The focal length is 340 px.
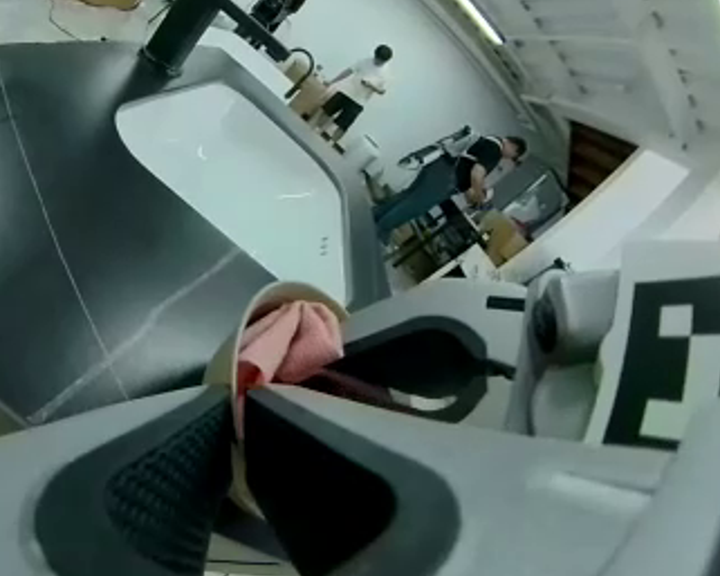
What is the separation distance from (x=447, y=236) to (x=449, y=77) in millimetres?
2325

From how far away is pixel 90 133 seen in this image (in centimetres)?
16.4

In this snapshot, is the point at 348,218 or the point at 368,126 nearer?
the point at 348,218

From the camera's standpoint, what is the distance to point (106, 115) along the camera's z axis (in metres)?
0.185

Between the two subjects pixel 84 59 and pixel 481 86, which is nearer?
pixel 84 59

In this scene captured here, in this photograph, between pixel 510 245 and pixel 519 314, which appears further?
pixel 510 245

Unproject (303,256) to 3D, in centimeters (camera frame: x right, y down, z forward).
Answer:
(-5.6, -3.1, 34.2)

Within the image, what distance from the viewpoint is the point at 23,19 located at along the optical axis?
0.863m

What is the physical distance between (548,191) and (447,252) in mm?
1505

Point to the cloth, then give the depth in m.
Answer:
(297, 337), 0.153 m

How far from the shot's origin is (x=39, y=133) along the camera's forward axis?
0.410ft

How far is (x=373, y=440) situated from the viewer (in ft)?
0.258

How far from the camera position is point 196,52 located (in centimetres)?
44.7

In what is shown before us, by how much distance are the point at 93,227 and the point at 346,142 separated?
472.9 centimetres

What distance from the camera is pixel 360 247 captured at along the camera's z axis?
0.499 meters

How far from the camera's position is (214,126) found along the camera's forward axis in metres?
0.350

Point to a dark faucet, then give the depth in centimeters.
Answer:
(200, 1), 26.3 centimeters

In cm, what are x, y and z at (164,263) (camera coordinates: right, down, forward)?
(-11.1, -1.1, 17.3)

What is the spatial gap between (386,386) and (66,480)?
0.137 meters
